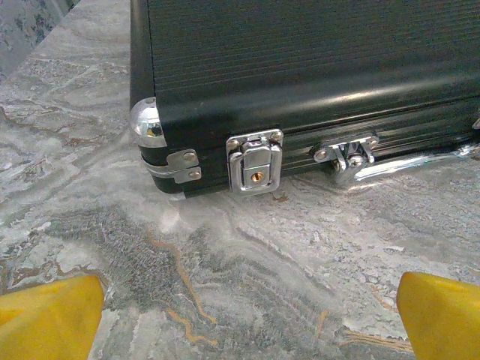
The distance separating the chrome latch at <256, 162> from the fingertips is 6.4 cm.
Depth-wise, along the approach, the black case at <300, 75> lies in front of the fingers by 7.3 cm.
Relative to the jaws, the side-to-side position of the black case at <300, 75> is 2.4 cm to the right.
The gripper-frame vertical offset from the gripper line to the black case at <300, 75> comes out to 5.7 cm up.
